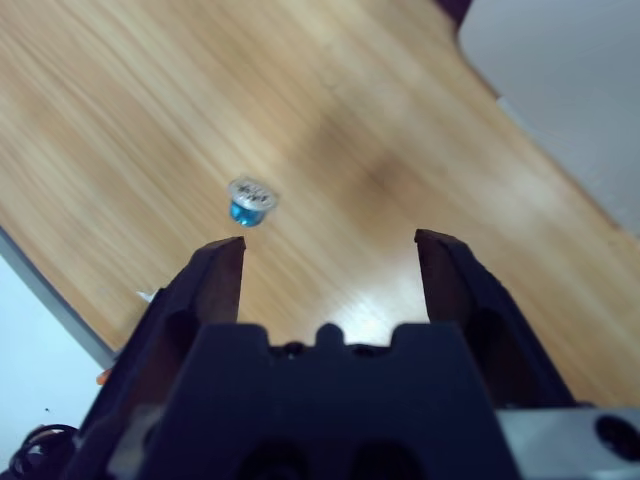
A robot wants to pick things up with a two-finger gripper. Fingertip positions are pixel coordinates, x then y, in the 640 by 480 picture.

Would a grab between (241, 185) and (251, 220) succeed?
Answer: No

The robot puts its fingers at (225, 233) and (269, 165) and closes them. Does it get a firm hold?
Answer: Yes

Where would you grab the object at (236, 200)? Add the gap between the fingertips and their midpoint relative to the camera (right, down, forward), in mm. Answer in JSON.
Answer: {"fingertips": [[232, 230], [265, 173]], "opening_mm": 52, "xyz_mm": [-62, -40, 232]}

